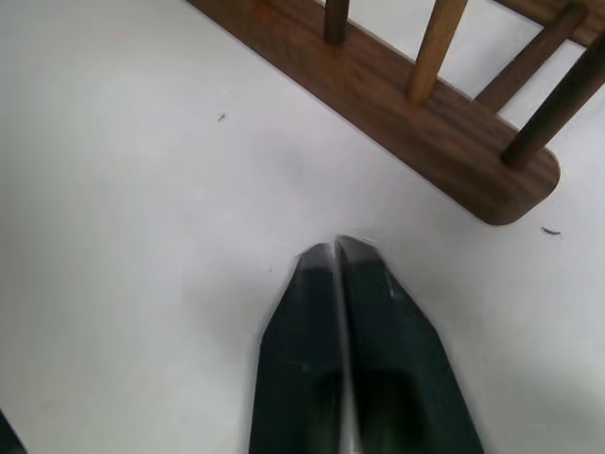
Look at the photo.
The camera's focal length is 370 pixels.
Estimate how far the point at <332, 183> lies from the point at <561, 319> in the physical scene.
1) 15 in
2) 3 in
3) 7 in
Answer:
2) 3 in
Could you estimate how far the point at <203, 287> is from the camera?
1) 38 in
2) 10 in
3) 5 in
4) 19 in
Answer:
3) 5 in
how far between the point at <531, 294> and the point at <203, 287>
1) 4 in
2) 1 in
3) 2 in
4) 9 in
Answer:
1) 4 in
